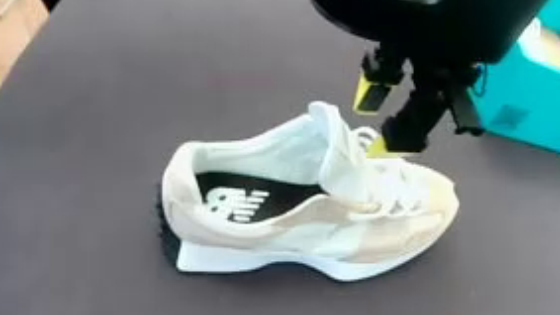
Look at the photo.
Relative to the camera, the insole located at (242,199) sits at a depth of 375 millimetres.
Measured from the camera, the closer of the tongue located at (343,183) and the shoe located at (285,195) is the tongue.
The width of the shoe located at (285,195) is 139 millimetres.
